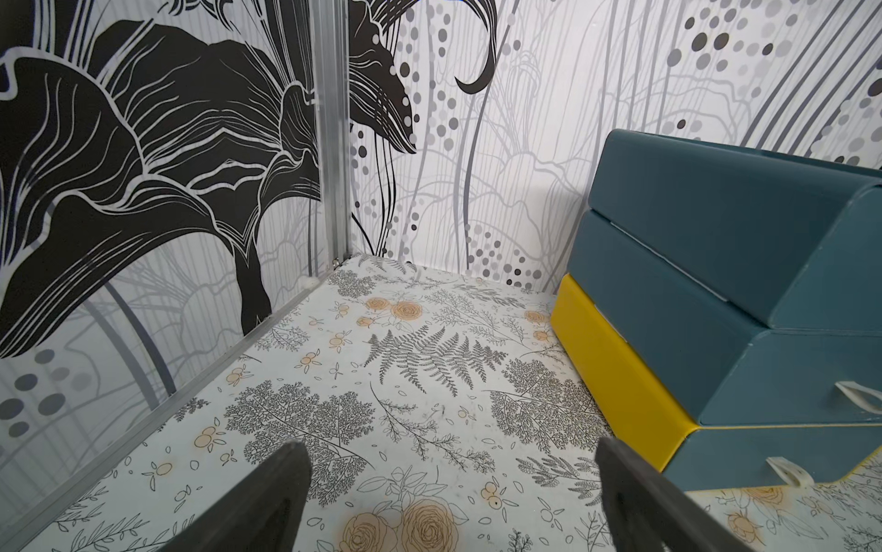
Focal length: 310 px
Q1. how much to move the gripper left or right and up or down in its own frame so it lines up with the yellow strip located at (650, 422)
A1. Right by 15.4 centimeters, then down by 10.8 centimeters

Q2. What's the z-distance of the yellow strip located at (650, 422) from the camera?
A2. About 23.2 centimeters

